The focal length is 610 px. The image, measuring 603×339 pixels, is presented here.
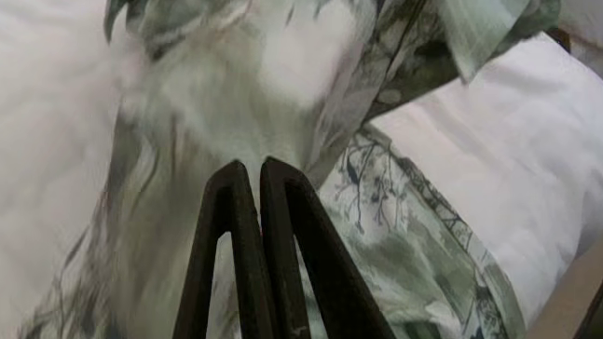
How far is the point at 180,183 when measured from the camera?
0.501ft

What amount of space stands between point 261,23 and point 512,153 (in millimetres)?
461

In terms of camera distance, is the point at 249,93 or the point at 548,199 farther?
the point at 548,199

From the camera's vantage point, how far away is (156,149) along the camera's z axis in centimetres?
15.8

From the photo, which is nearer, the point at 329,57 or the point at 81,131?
the point at 329,57

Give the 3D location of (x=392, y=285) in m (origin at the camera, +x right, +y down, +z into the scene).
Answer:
(0.065, 0.087, 0.462)

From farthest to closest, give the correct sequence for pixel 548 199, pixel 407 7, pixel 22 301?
pixel 548 199 → pixel 22 301 → pixel 407 7

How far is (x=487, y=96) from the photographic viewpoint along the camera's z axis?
1.989ft

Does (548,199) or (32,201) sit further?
(548,199)

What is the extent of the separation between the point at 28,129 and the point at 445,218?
33.9 centimetres

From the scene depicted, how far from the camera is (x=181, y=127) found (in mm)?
156

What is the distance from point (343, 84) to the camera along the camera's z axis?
187 mm

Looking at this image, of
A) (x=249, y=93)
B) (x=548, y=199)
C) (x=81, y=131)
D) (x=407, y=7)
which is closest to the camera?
(x=249, y=93)

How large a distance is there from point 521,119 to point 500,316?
0.198 meters

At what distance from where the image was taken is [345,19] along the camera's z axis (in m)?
0.183

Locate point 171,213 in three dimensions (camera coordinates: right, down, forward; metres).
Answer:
(-0.034, 0.012, 0.153)

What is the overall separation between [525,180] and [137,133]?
48.3 centimetres

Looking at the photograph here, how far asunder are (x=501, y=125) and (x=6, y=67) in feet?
1.445

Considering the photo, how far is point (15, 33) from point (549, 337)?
0.548 meters

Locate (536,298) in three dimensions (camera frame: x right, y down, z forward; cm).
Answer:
(19.4, 11.1, 54.7)

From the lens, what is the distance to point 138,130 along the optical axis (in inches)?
6.47

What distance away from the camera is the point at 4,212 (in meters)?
0.405

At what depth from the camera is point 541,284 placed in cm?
55.4
